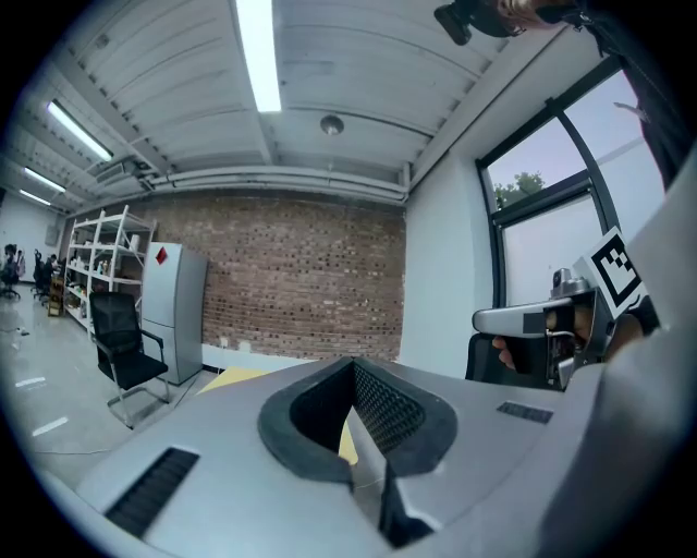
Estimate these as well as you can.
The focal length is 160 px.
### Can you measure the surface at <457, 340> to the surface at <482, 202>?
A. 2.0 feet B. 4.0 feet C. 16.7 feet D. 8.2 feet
B. 4.0 feet

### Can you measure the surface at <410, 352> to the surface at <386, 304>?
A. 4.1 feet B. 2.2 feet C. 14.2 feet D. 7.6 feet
B. 2.2 feet

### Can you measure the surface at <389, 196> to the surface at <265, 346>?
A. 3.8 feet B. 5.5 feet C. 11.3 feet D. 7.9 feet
D. 7.9 feet

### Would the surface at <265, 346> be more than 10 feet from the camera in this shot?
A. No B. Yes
A. No

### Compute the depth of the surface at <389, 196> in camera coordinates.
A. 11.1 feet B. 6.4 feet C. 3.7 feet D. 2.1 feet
B. 6.4 feet

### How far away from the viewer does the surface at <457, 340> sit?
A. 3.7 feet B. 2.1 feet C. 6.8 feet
A. 3.7 feet

